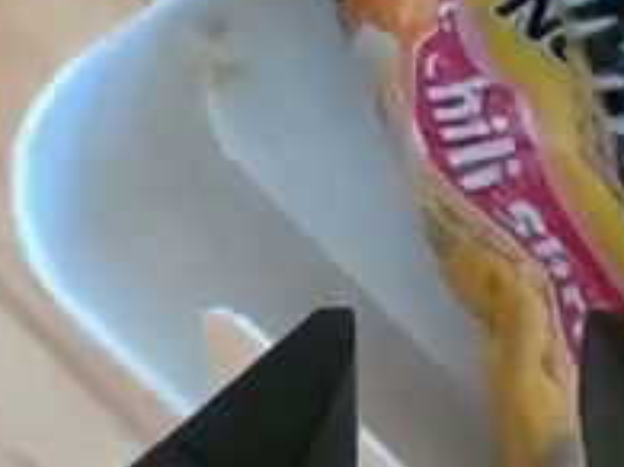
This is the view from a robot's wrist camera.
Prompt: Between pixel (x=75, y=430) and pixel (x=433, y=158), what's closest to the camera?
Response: Pixel (x=433, y=158)

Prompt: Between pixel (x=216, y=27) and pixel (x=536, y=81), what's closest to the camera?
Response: Pixel (x=536, y=81)

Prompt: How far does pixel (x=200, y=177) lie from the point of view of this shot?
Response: 21.4 centimetres

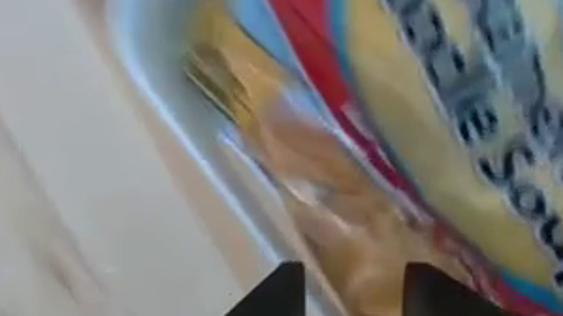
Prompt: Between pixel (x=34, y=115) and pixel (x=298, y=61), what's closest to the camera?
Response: Pixel (x=298, y=61)

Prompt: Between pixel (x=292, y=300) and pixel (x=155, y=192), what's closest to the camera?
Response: Pixel (x=292, y=300)

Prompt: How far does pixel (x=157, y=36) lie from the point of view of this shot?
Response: 20.5 centimetres

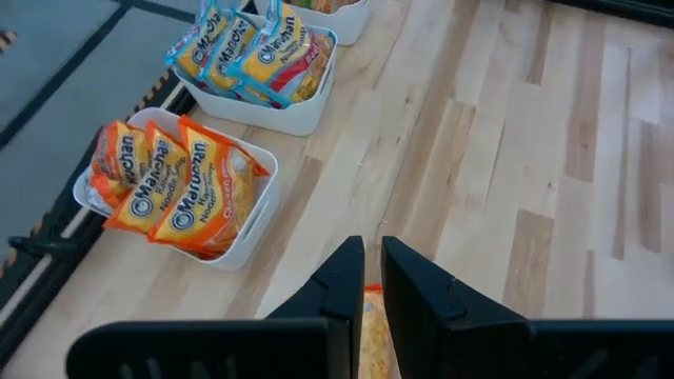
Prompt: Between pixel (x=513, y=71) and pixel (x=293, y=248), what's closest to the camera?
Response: Pixel (x=293, y=248)

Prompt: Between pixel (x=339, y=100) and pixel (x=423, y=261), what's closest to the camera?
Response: Pixel (x=423, y=261)

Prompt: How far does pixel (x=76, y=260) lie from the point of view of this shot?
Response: 40.8 centimetres

